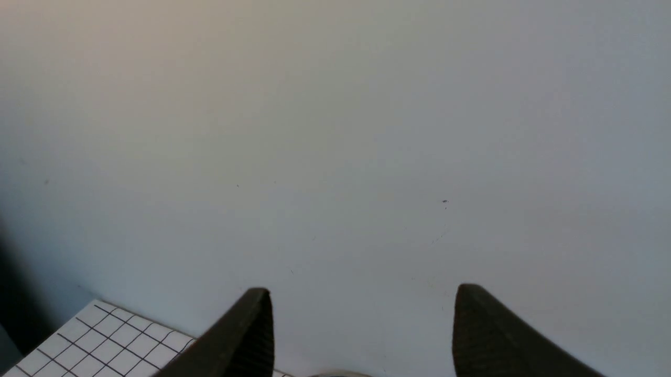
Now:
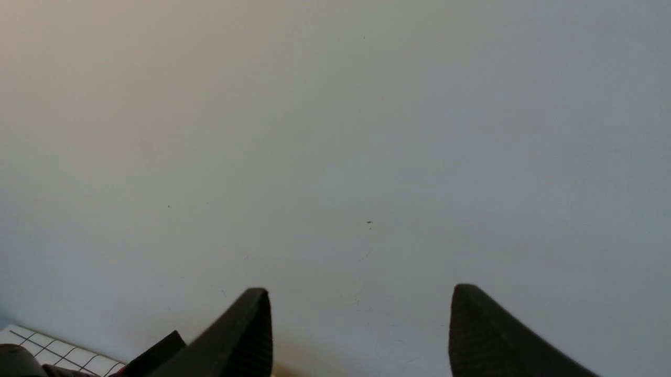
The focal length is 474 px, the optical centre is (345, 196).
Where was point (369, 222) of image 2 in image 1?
[442, 203]
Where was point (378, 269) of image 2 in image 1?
[452, 254]
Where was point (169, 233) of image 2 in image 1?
[236, 214]
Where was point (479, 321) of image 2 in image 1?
on the gripper
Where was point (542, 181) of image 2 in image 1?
[649, 155]
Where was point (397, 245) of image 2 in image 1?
[473, 228]
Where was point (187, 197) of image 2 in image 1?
[253, 178]
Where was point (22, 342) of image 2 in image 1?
[105, 316]
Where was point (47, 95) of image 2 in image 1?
[116, 79]
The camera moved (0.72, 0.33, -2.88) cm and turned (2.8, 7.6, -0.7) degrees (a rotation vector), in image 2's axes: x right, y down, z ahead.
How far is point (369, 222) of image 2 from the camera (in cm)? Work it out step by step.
In image 1: (442, 203)
Lens distortion: small
Without the rotation = (442, 203) rotated by (-2.8, -7.6, 0.7) degrees = (378, 227)
Shift in x = 378 - 369 = 9 px, too small to triangulate
Depth ≈ 48.4 cm
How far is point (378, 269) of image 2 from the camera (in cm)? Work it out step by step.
In image 1: (452, 254)
Lens distortion: small
Without the rotation = (452, 254) rotated by (-2.8, -7.6, 0.7) degrees = (387, 277)
Shift in x = 387 - 378 = 9 px, too small to triangulate
Depth ≈ 51.1 cm
